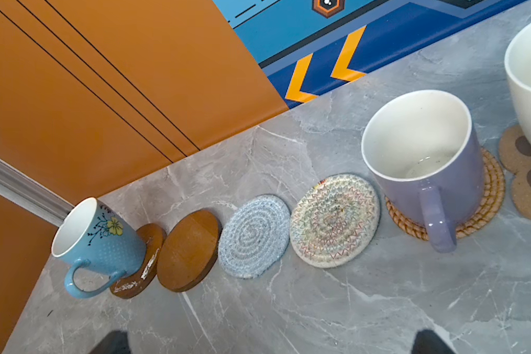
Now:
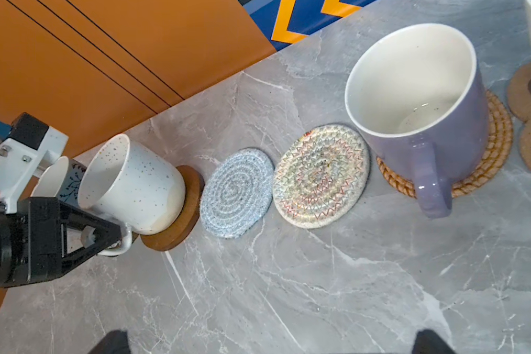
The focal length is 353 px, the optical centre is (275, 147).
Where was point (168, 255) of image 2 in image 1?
[186, 295]
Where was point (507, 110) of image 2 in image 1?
[499, 164]
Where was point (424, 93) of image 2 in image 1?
[428, 147]
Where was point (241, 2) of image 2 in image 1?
[260, 65]
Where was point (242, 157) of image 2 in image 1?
[259, 203]
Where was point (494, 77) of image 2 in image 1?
[486, 136]
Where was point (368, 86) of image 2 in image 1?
[380, 139]
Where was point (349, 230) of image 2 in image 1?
[362, 269]
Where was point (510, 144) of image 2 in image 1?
[503, 192]
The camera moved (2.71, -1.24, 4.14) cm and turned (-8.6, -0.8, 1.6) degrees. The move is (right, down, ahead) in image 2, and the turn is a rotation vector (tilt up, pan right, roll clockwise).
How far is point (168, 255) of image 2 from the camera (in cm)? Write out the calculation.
Match in image 1: (186, 295)
Lens distortion: small, but non-square pixels can throw off triangulation
Depth by eye ~ 43.3 cm
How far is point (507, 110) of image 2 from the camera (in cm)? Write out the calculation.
Match in image 1: (499, 164)
Lens distortion: small
With the camera's turn undone = (499, 164) rotated by (8.6, 0.8, -1.6) degrees = (507, 104)
Parallax in y = 104 - 110 = -6 px, too small to triangulate
Depth by eye ~ 27.9 cm
